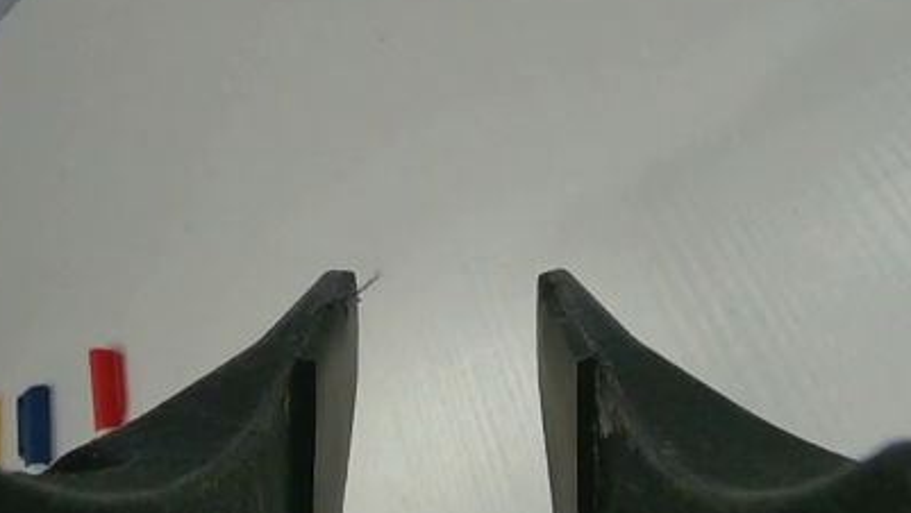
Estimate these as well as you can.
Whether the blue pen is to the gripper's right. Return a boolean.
False

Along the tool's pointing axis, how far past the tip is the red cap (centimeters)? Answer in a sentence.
Ignoring sideways offset, the red cap is ahead of the fingertips along the gripper's axis by 12.1 centimeters.

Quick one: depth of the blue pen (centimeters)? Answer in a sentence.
From the lens, the blue pen is about 44.3 centimeters away.

